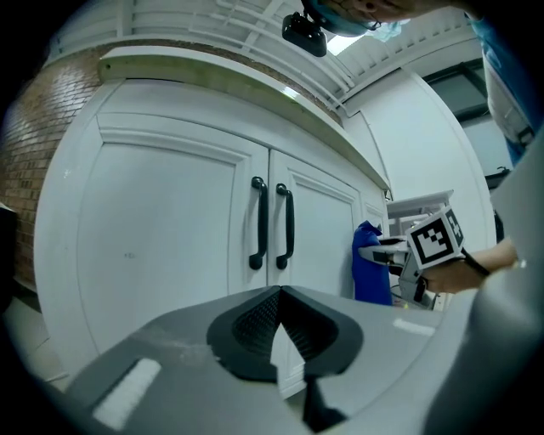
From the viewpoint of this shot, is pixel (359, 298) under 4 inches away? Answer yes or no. no
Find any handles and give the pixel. (263, 223)
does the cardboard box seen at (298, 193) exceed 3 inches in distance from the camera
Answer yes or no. I don't see any cardboard box in this image.
